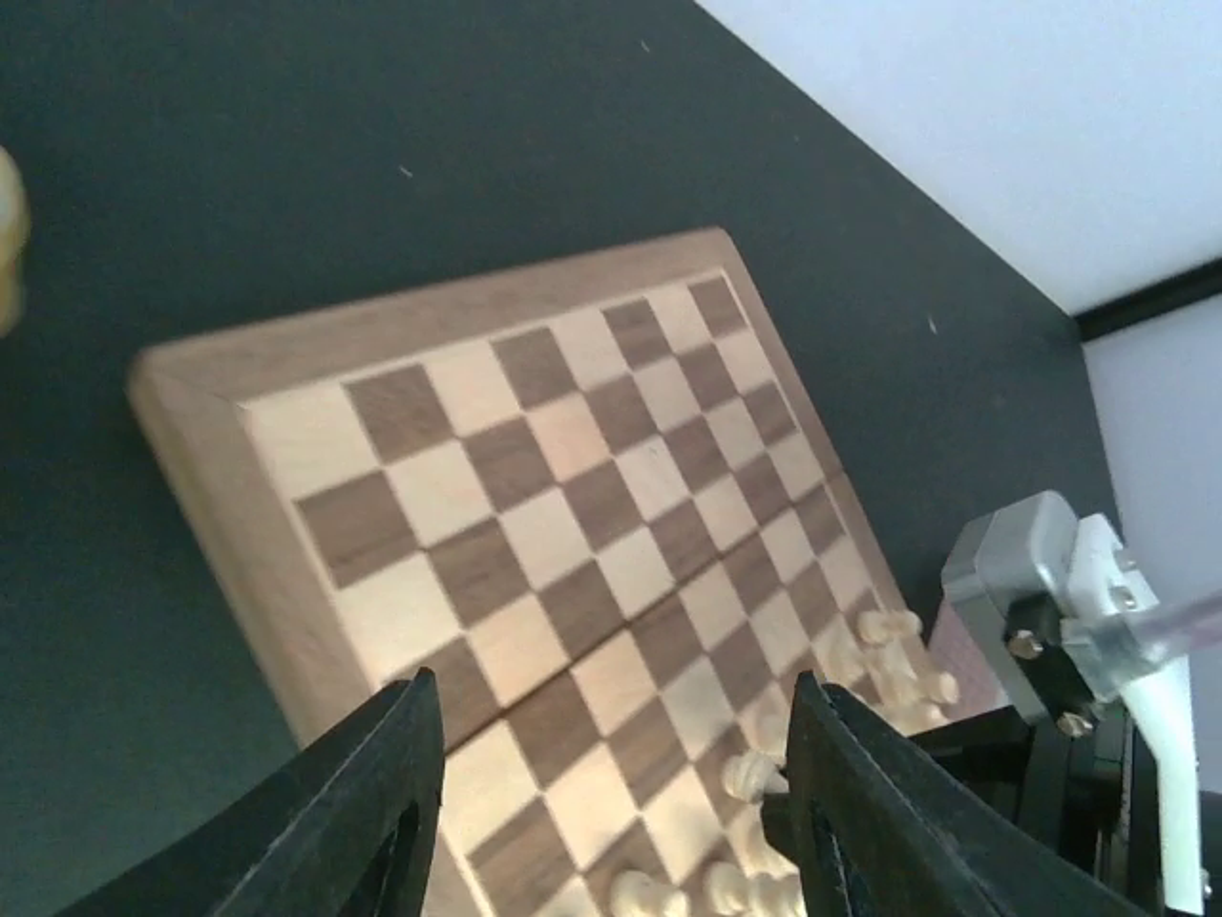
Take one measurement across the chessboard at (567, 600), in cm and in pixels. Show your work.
True span ≈ 23.6 cm
Endpoints: (416, 290), (701, 874)
Span in the image = √((701 − 416)² + (874 − 290)²) = 650 px
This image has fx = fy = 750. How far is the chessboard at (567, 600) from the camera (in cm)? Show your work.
Depth = focal length × true span / span in the image = 750 × 23.6 / 650 = 27.2 cm
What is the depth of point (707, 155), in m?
0.453
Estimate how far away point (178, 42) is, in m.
0.266
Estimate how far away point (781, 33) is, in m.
0.548
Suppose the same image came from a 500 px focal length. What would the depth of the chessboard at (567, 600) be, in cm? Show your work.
Depth = focal length × true span / span in the image = 500 × 23.6 / 650 = 18.2 cm
